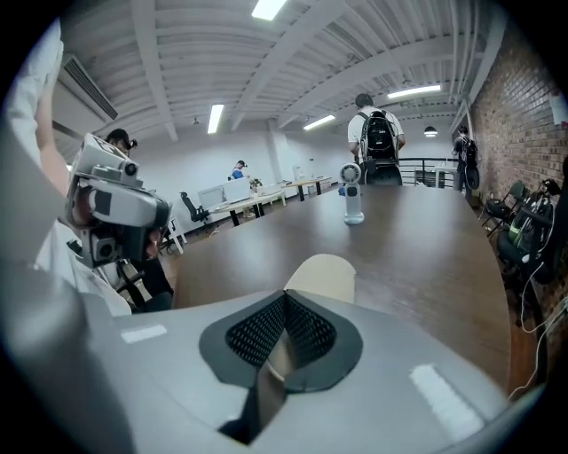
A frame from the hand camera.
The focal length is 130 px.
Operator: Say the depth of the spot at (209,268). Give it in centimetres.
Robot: 32.0cm.
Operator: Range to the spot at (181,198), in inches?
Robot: 128.8in.
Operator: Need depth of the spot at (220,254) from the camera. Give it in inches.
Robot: 14.9in.
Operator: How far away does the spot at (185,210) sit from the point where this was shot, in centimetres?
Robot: 343.0cm.
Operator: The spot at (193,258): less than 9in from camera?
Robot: No.
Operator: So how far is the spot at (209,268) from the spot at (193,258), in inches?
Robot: 4.9in.
